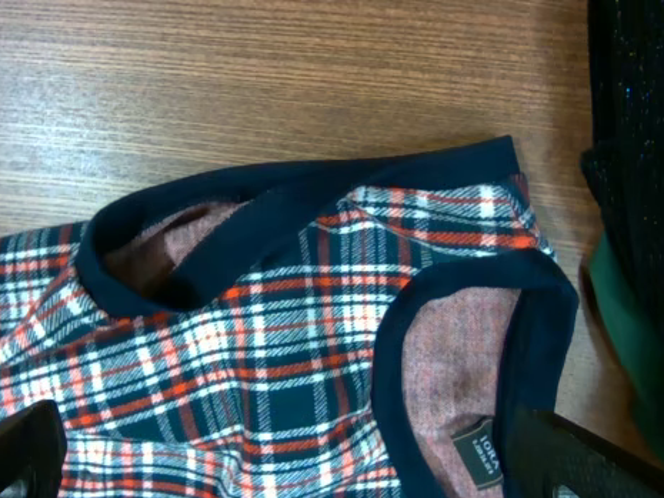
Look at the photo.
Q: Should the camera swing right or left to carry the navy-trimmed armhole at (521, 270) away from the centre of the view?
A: left
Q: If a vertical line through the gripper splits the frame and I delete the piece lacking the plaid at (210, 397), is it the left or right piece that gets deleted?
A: right
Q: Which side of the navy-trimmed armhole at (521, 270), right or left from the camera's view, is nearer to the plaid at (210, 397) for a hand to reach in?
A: left
